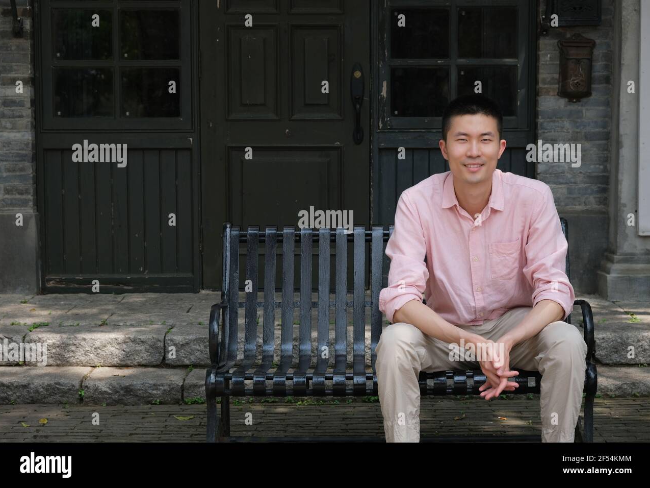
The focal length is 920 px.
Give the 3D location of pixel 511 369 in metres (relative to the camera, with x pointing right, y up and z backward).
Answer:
(0.80, -0.54, -3.95)

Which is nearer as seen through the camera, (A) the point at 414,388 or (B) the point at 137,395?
(A) the point at 414,388

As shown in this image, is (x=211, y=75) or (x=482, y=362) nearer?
(x=482, y=362)

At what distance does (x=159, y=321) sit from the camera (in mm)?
5915

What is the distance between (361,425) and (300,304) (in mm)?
843

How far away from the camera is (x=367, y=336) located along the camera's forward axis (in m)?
5.78

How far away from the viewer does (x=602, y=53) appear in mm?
6627

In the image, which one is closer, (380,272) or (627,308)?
(380,272)

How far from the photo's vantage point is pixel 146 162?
22.5 ft

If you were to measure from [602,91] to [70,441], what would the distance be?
14.4 feet

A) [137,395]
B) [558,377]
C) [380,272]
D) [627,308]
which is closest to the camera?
[558,377]

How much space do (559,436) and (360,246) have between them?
133cm

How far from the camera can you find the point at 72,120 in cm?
679

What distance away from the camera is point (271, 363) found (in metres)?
4.23

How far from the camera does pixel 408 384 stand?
3.64 m

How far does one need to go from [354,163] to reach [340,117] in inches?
13.9

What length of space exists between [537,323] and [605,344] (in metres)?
1.97

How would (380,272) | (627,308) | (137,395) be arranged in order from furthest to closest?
(627,308) → (137,395) → (380,272)

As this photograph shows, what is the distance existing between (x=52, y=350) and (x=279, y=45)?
2.75m

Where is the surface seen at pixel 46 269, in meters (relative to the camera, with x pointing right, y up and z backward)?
(-2.08, -0.19, -6.90)

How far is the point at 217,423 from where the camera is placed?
4090 millimetres

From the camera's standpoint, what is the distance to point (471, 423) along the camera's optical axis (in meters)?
4.89

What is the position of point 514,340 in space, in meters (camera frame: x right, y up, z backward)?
(0.75, -0.38, -3.66)
